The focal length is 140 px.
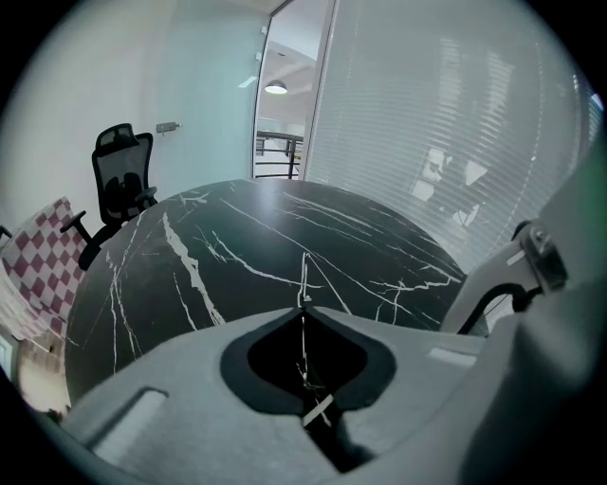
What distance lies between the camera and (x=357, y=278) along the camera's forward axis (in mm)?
198

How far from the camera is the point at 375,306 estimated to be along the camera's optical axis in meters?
0.163

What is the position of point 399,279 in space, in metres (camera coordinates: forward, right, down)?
(0.206, 0.159, 0.067)

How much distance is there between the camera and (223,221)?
10.50 inches

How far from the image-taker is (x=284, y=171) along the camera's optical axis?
82.19 inches

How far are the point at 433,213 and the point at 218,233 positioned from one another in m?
0.650

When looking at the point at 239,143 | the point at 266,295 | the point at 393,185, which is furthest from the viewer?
the point at 239,143

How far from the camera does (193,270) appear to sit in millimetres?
163

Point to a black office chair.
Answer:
[119, 175]

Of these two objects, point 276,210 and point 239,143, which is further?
point 239,143

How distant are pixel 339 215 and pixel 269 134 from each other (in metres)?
1.830

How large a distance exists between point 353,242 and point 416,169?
43.7cm

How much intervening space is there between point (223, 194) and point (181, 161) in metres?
1.245

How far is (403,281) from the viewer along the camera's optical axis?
20.3cm

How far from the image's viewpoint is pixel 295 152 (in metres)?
1.984

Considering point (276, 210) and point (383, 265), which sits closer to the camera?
point (383, 265)

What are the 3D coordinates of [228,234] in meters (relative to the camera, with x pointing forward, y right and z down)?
(0.236, -0.132, -0.008)

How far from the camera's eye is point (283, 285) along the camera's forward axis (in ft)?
0.567
